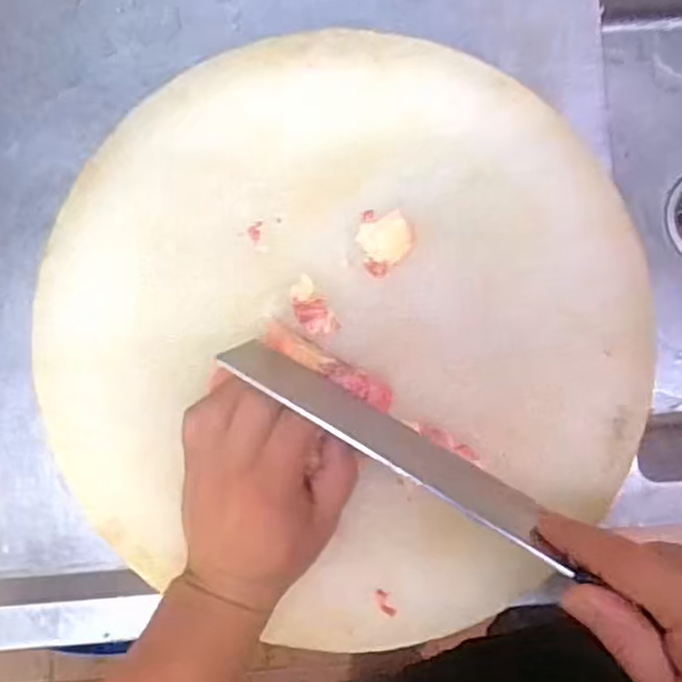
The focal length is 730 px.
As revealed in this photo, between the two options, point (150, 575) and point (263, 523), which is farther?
point (150, 575)

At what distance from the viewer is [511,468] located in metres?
0.46

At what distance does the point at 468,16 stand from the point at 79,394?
1.240 ft

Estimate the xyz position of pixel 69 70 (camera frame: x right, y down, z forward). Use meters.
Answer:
(-0.194, -0.194, 0.521)

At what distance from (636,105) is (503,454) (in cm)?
54.0

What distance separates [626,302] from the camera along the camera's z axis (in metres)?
0.46

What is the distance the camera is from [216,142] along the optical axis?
1.531 feet

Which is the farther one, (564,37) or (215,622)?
(564,37)

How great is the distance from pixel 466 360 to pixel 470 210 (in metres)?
0.10

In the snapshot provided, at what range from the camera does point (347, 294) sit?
18.57 inches

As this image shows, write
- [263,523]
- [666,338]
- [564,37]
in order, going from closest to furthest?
[263,523] < [564,37] < [666,338]

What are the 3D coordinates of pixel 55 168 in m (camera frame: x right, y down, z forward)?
(-0.203, -0.123, 0.518)

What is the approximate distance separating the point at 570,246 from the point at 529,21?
18.1 centimetres

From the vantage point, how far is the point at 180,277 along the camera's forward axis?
47.5 cm

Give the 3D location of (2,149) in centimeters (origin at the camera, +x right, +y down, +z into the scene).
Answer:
(-24.2, -13.7, 52.0)

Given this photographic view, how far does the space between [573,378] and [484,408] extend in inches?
2.30

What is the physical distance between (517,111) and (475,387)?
178 mm

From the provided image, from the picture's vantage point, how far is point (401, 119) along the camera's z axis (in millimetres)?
467

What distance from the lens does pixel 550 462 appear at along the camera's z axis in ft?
1.50

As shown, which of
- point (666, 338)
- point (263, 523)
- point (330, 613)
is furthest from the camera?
point (666, 338)

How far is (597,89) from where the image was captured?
20.33 inches

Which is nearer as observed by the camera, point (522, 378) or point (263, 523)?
point (263, 523)

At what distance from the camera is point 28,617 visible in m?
0.51
